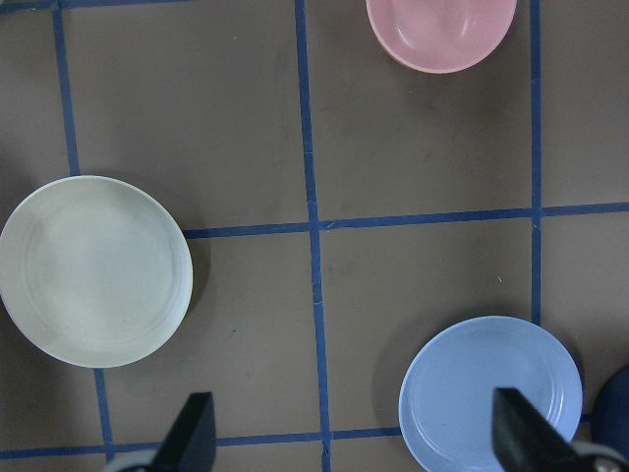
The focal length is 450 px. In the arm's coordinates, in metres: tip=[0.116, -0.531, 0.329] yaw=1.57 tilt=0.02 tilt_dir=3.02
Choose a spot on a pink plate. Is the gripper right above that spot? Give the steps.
Pink plate: at (437, 36)
Where the gripper would land: (328, 267)
Offset right in the image ≈ 0.114 m
Offset up in the image ≈ 0.235 m
Image right, in the arm's axes = (cos(yaw), sin(yaw)) = (cos(1.57), sin(1.57)) = (0.001, 1.000)
Image up, in the arm's axes = (-sin(yaw), cos(yaw)) = (-1.000, 0.001)
Move = offset right × image right + offset up × image up = 0.114 × (0.001, 1.000) + 0.235 × (-1.000, 0.001) = (-0.235, 0.114) m
Goal = tip + move = (0.116, -0.531) + (-0.235, 0.114) = (-0.119, -0.417) m
Distance to move = √((-0.235)² + 0.114²) = 0.261 m
Lined up (within 0.02 m)? 0.261 ≥ 0.02, so no
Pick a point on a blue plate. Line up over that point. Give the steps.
Blue plate: at (482, 354)
Where the gripper would land: (328, 267)
Offset right in the image ≈ 0.169 m
Offset up in the image ≈ -0.101 m
Image right, in the arm's axes = (cos(yaw), sin(yaw)) = (cos(1.57), sin(1.57)) = (0.001, 1.000)
Image up, in the arm's axes = (-sin(yaw), cos(yaw)) = (-1.000, 0.001)
Move = offset right × image right + offset up × image up = 0.169 × (0.001, 1.000) + (-0.101) × (-1.000, 0.001) = (0.101, 0.169) m
Goal = tip + move = (0.116, -0.531) + (0.101, 0.169) = (0.217, -0.362) m
Distance to move = √(0.101² + 0.169²) = 0.197 m
Lined up before moving (within 0.02 m)? 0.197 ≥ 0.02, so no
